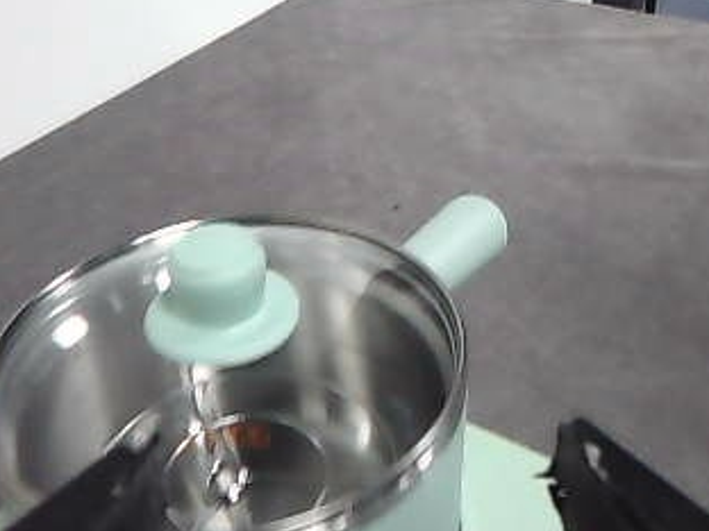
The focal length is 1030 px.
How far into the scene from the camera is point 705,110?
0.75 metres

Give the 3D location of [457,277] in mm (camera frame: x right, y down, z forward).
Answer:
(43, 5, 431)

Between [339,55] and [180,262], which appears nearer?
[180,262]

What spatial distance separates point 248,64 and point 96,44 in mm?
128

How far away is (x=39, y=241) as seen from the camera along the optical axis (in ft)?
2.16

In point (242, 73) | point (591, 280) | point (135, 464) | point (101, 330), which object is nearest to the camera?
point (135, 464)

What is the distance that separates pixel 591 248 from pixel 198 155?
28.8 cm

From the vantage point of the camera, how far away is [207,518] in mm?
342

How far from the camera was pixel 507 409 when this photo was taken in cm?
51.7

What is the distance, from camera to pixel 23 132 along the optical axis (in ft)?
2.51

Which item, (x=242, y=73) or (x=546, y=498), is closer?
(x=546, y=498)

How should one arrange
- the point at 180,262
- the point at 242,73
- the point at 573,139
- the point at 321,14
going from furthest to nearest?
the point at 321,14
the point at 242,73
the point at 573,139
the point at 180,262

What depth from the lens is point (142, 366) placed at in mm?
381

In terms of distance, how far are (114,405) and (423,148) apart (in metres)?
0.40

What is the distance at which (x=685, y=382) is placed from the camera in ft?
1.72

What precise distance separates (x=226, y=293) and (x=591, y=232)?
1.213 feet

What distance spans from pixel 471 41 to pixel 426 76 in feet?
0.24

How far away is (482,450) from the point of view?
0.42 meters

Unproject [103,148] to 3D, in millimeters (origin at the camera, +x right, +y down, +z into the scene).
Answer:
(-184, -86, 755)

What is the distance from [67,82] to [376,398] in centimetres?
49.1

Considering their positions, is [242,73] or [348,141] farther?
[242,73]

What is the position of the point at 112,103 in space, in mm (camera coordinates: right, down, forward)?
(-192, -129, 814)

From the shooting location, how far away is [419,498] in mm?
312
